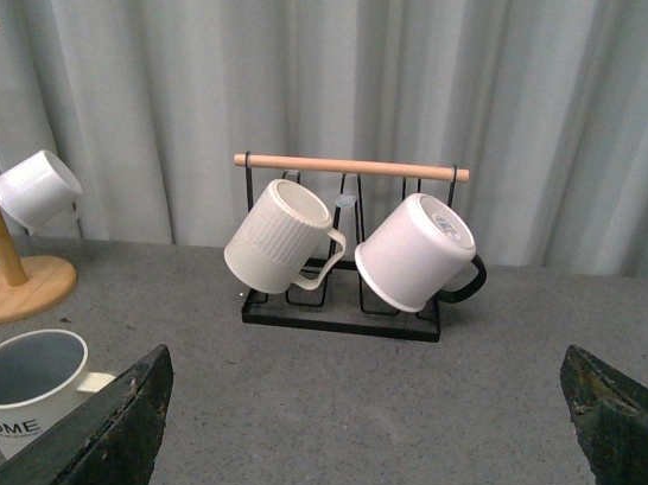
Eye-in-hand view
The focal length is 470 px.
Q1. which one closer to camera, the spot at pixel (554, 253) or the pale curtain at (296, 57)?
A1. The pale curtain at (296, 57)

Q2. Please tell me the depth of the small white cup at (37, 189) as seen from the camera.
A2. 20.2 in

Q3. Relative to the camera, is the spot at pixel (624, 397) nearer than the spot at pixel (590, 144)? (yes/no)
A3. Yes

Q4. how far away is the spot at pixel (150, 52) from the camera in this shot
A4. 22.8 in

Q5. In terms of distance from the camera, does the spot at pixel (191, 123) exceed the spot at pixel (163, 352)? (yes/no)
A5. Yes

